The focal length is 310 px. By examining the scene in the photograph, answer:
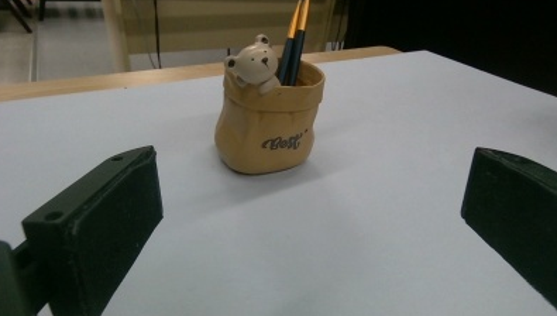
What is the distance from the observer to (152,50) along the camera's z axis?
4.809 ft

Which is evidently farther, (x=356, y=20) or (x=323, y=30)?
(x=323, y=30)

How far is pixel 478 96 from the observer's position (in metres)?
0.456

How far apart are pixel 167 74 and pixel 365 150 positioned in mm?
316

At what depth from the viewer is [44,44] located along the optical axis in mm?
2367

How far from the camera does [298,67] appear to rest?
0.256m

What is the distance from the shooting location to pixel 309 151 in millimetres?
265

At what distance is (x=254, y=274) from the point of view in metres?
0.179

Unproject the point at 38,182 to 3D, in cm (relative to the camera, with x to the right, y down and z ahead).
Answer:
(-17.2, 1.8, 21.9)

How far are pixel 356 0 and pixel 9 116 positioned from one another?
153.3 cm

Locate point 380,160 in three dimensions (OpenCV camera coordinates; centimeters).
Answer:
(9.7, 0.2, 29.1)

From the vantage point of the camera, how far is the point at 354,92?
0.420 meters

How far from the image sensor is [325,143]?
0.996 ft

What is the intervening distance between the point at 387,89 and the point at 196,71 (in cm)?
28.9

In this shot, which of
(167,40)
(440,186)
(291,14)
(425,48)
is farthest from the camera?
(291,14)

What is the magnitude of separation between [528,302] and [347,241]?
111 millimetres

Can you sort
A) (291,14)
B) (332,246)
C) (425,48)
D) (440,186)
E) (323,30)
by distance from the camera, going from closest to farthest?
1. (332,246)
2. (440,186)
3. (425,48)
4. (291,14)
5. (323,30)

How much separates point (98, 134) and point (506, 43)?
112.6 cm

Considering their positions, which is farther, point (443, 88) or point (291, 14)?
point (291, 14)

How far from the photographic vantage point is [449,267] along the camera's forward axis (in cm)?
19.8

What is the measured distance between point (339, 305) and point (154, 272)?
105 millimetres

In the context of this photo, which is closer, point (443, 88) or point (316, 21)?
point (443, 88)

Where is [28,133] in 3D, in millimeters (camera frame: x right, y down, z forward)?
(-219, -22, 266)
